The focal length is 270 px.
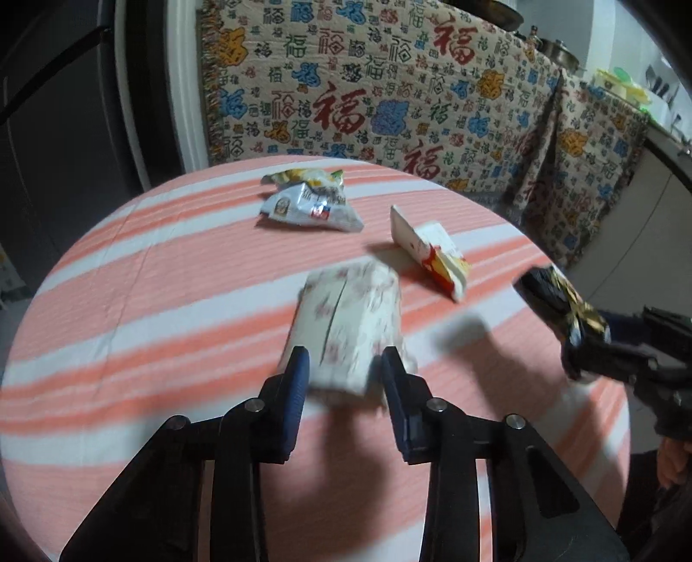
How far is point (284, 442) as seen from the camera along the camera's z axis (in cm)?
6.7

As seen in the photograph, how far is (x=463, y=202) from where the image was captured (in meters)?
0.319

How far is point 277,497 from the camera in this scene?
10.5 centimetres

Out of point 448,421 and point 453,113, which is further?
point 453,113

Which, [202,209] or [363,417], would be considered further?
[202,209]

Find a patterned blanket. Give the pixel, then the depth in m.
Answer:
[389, 87], 0.466 m

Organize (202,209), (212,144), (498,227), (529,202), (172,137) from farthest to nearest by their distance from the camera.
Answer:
1. (529,202)
2. (212,144)
3. (172,137)
4. (498,227)
5. (202,209)

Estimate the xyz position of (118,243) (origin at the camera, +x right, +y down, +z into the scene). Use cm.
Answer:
(-24.2, -4.4, 20.7)

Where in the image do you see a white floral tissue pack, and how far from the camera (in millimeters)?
(346, 320), 136 millimeters

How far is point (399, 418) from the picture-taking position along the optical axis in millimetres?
78

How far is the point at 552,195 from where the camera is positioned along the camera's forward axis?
62.6 cm

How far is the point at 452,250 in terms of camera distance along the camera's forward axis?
239 millimetres

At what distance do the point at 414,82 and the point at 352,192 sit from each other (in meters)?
0.415

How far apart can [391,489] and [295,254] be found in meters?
0.187

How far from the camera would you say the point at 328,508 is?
10.4cm

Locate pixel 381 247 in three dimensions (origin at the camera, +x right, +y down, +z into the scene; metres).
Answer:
(0.033, -0.034, 0.238)

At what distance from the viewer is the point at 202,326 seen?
167 mm

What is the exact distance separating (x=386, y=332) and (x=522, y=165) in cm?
91.0

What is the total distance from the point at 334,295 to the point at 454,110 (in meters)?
0.657
